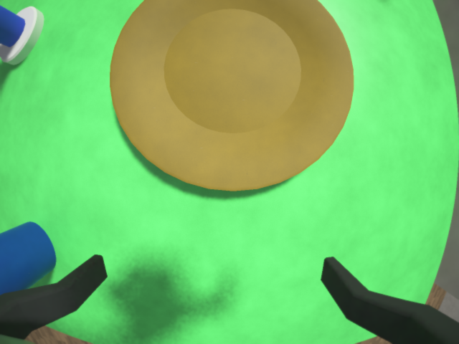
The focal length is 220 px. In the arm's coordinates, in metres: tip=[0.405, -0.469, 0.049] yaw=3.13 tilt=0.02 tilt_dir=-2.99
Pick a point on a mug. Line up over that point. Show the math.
Mug: pixel (24, 256)
Where the gripper would land: (218, 205)
Offset right in the picture ≈ -0.222 m
Offset up in the picture ≈ -0.056 m
Picture right, in the arm's axes = (cos(yaw), sin(yaw)) = (cos(3.13), sin(3.13)) = (-1.000, 0.012)
Picture up, in the arm's axes = (-sin(yaw), cos(yaw)) = (-0.012, -1.000)
Move = offset right × picture right + offset up × picture up = -0.222 × (-1.000, 0.012) + (-0.056) × (-0.012, -1.000) = (0.223, 0.053) m
Target = tip + move = (0.405, -0.469) + (0.223, 0.053) = (0.628, -0.416) m
Length of the move = √(0.223² + 0.053²) = 0.229 m
Lined up to begin with (within 0.02 m)? 0.229 ≥ 0.02, so no
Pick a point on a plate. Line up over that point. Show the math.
Plate: pixel (232, 88)
Where the gripper would land: (218, 205)
Offset right in the picture ≈ 0.015 m
Offset up in the picture ≈ 0.110 m
Picture right, in the arm's axes = (cos(yaw), sin(yaw)) = (cos(3.13), sin(3.13)) = (-1.000, 0.012)
Picture up, in the arm's axes = (-sin(yaw), cos(yaw)) = (-0.012, -1.000)
Move = offset right × picture right + offset up × picture up = 0.015 × (-1.000, 0.012) + 0.110 × (-0.012, -1.000) = (-0.016, -0.110) m
Target = tip + move = (0.405, -0.469) + (-0.016, -0.110) = (0.389, -0.579) m
Length of the move = √((-0.016)² + (-0.110)²) = 0.111 m
Lined up to begin with (within 0.02 m)? 0.111 ≥ 0.02, so no
